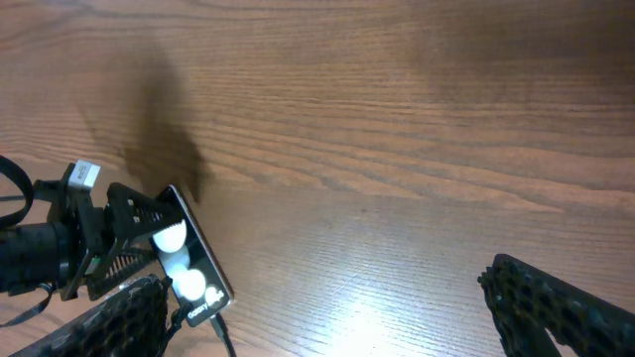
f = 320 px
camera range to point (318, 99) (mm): 343
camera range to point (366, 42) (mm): 327
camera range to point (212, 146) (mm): 390
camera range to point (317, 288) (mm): 329
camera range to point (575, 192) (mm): 254
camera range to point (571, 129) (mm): 258
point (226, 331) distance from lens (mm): 366
